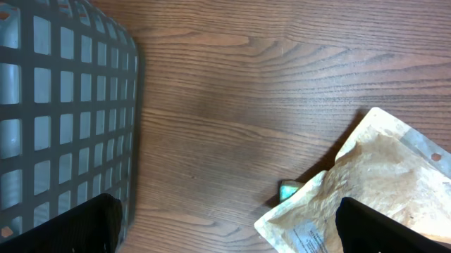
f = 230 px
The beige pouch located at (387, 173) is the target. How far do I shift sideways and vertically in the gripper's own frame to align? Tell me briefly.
You'd move 169 mm right and 75 mm down.
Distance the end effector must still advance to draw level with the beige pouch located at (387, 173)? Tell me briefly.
Approximately 120 mm.
